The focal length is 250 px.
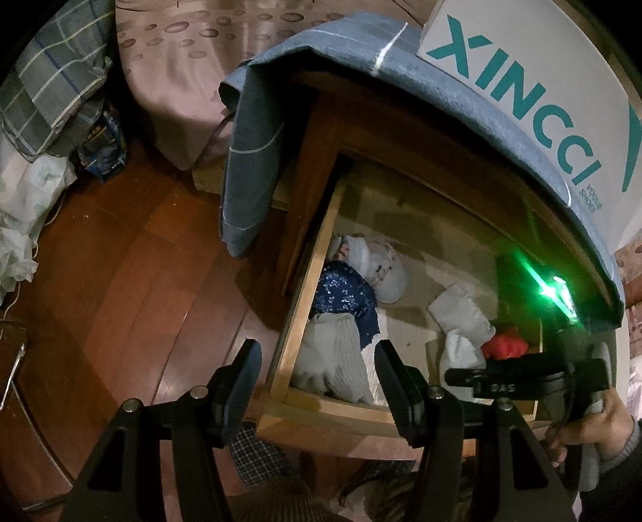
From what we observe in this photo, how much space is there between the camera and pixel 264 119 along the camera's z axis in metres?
0.123

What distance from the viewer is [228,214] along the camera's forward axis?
235 millimetres

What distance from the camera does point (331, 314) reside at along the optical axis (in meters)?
0.223

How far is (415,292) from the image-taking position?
0.299 m

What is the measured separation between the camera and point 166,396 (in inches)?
15.79

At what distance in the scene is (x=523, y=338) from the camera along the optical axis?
0.282 m

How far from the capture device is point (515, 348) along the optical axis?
0.844ft

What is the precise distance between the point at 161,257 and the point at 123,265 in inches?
4.44

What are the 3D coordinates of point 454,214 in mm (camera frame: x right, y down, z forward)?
(212, -95, 331)

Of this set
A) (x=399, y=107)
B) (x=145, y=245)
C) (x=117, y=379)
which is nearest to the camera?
(x=399, y=107)

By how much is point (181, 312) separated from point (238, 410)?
1.561ft

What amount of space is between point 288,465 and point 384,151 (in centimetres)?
47.6

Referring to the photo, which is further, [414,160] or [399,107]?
[414,160]

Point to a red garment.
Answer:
(506, 345)

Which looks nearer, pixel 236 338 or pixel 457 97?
pixel 457 97

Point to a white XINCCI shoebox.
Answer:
(522, 92)

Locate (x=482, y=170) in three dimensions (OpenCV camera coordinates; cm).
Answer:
(11.9, -7.5, 13.7)

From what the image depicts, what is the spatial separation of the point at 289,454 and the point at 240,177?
511 mm

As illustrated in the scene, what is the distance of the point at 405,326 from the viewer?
28.0cm

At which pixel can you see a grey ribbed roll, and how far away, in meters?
(335,361), 0.206 meters
